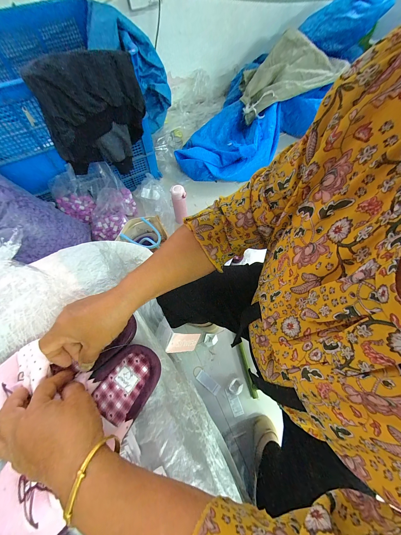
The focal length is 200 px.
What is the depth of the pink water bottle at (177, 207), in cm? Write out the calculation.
Endpoints: (175, 184), (182, 224)
Physical size ≈ 19.1 cm
Size in the image = √((182 - 175)² + (224 - 184)²) = 41 px
Depth = focal length · physical size / size in the image = 200 · 19.1 / 41 = 93.2 cm
